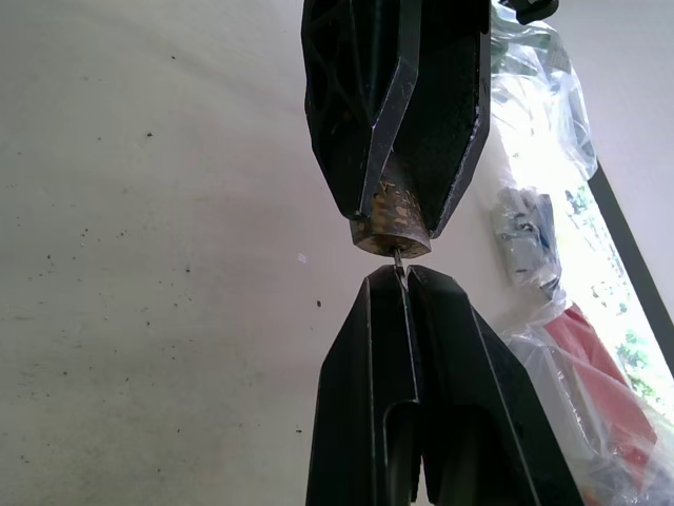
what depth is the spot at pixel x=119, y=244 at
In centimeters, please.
About 15.5 cm.
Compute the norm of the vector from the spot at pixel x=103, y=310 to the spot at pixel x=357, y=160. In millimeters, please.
About 107 mm.
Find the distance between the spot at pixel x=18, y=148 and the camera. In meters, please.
About 0.141 m.
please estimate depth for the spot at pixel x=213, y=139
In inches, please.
About 8.4 in.
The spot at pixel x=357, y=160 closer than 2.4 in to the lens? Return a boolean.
False
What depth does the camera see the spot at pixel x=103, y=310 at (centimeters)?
About 14.1 cm.
